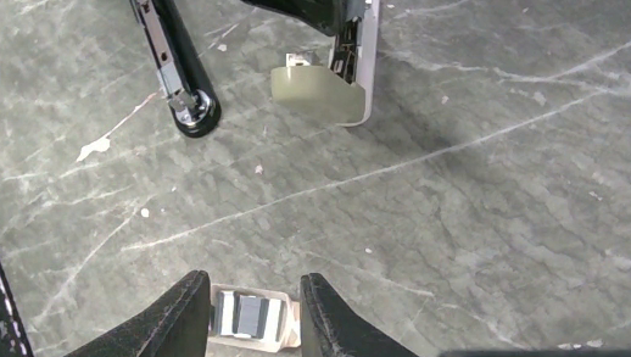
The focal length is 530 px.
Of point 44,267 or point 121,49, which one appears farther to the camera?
point 121,49

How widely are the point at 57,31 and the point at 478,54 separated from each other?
0.376 m

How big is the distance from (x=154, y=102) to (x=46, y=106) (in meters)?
0.116

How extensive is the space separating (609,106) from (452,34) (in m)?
0.105

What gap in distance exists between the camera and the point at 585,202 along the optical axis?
0.303 m

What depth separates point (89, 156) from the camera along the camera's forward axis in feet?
1.395

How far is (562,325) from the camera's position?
0.285m

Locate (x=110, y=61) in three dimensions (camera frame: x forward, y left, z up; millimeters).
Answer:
(454, 179, 101)

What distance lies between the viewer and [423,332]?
303mm

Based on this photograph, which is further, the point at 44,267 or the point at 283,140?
the point at 44,267

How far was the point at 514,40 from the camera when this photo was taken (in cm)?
34.9

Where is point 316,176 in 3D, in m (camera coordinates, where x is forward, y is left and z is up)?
(0.357, 0.000, 0.001)

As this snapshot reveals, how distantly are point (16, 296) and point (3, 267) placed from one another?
1.27 inches

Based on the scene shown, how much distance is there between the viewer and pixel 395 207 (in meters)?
0.334

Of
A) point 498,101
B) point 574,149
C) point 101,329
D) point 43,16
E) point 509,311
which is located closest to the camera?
point 509,311

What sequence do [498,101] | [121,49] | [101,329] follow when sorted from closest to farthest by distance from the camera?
[498,101] → [101,329] → [121,49]

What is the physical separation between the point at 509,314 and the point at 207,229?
0.201 metres

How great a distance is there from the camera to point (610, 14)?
0.336m

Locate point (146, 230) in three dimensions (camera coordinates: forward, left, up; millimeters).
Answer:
(383, 126, -39)

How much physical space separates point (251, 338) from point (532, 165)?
197mm

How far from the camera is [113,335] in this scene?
0.094 m

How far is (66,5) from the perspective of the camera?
1.633 ft

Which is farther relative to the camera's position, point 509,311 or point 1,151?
point 1,151
